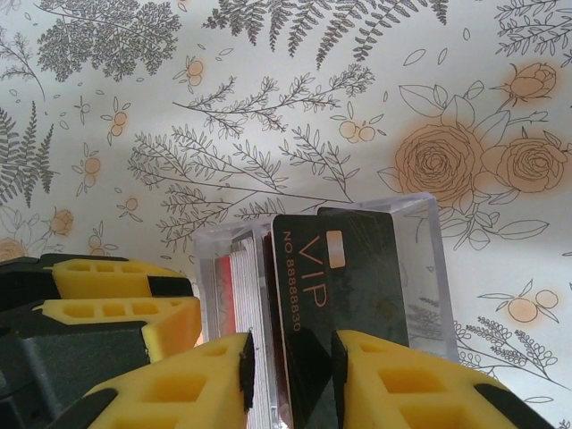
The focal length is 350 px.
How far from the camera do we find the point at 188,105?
0.216m

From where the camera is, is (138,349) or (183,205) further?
(183,205)

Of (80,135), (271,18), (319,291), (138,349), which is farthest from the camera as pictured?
(80,135)

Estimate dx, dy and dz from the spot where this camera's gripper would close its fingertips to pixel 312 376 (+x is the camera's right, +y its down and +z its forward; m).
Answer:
(0.006, 0.011, 0.006)

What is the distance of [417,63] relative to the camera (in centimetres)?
18.0

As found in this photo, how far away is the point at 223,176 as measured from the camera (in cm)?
20.5

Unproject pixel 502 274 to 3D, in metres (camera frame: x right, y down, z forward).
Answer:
(0.099, 0.028, 0.160)

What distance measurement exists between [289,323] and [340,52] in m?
0.155

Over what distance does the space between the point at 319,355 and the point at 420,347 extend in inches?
3.46

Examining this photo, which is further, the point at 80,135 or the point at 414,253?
the point at 80,135

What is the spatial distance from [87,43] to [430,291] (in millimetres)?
274

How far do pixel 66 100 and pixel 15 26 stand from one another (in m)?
0.085

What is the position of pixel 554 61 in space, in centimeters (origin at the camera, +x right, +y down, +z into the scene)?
(12.5, -7.2, 16.2)

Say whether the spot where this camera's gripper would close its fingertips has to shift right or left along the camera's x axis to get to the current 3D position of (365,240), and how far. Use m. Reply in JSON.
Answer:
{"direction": "right", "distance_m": 0.026}

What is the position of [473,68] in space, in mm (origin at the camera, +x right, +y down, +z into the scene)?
(92, -73, 172)

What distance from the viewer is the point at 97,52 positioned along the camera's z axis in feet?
0.790

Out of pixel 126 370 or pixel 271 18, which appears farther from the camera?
pixel 271 18

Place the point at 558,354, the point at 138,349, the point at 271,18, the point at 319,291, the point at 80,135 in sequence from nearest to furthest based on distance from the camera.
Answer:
the point at 319,291, the point at 138,349, the point at 558,354, the point at 271,18, the point at 80,135

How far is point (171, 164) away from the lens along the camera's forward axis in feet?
0.707

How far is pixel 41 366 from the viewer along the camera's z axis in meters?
0.111

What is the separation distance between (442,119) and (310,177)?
73mm

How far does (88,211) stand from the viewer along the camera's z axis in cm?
23.1

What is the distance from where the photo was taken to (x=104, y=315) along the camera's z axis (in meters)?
0.132

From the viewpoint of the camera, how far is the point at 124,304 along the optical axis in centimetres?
14.0

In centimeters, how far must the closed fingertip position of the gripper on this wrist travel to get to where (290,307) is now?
1.1

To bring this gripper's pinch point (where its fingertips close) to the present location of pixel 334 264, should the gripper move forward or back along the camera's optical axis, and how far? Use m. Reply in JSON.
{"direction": "forward", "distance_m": 0.018}

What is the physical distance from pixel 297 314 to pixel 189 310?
72 mm
